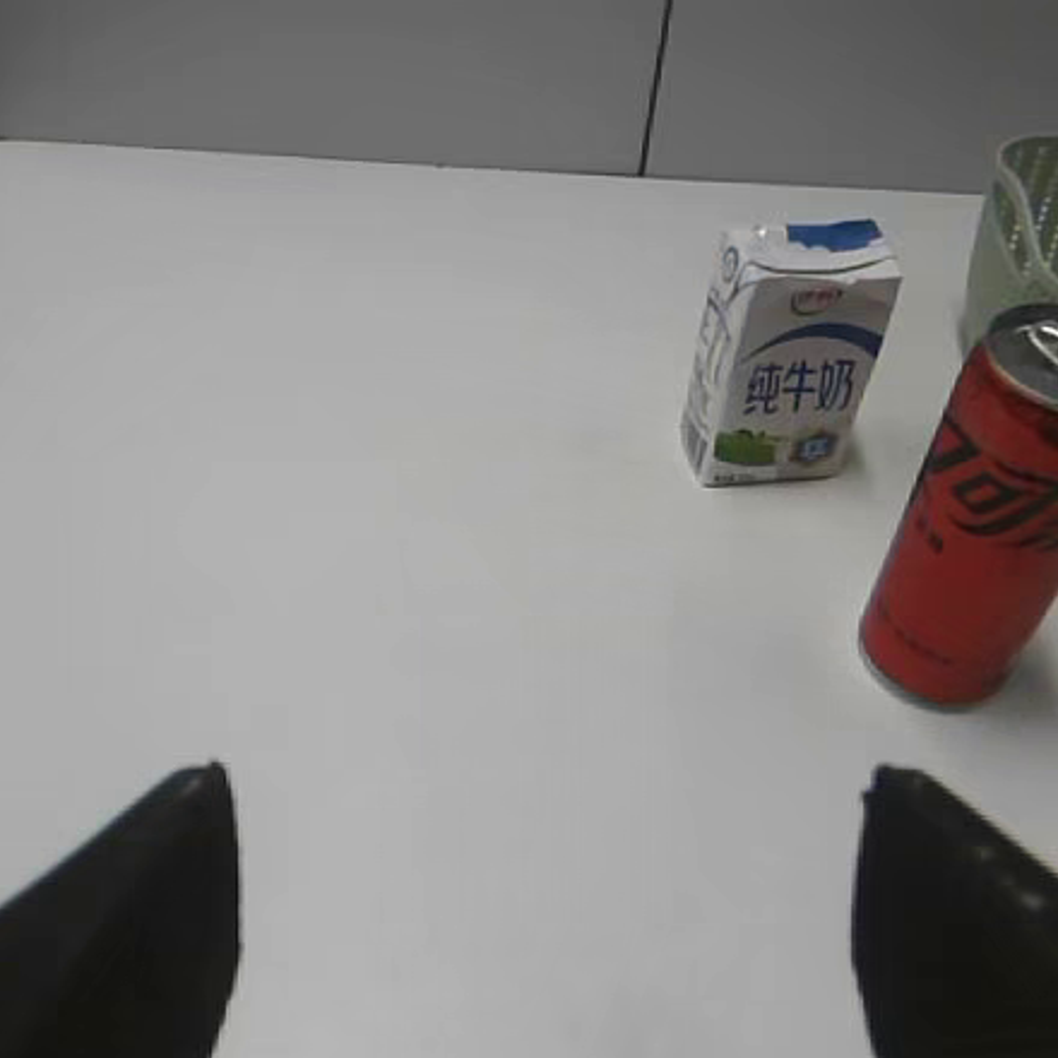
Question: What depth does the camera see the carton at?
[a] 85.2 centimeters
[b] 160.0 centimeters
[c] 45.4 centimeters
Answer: [c] 45.4 centimeters

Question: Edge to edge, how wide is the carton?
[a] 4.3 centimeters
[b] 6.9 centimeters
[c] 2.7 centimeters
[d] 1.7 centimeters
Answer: [b] 6.9 centimeters

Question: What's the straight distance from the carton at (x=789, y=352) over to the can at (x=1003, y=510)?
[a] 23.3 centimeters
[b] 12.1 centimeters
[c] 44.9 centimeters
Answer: [b] 12.1 centimeters

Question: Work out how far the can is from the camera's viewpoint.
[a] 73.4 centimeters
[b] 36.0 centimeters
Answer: [b] 36.0 centimeters

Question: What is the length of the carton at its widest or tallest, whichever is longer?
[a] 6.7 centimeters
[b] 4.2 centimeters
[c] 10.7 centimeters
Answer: [c] 10.7 centimeters

